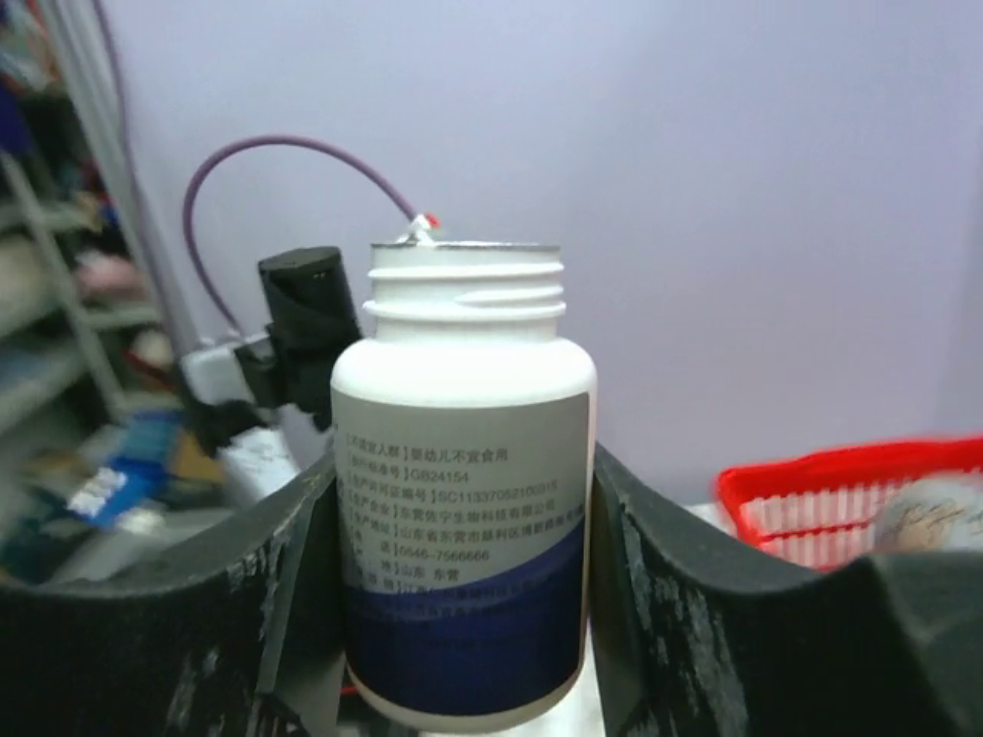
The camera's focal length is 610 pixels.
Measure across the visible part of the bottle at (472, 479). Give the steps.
Real size ≈ 4.8 cm
Opposite edges: (337, 475), (592, 483)
Size in pixels = sqrt((592 - 337)^2 + (483 - 475)^2) = 255 px
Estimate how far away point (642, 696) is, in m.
0.082
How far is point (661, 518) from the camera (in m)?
0.093
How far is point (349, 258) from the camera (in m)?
0.794
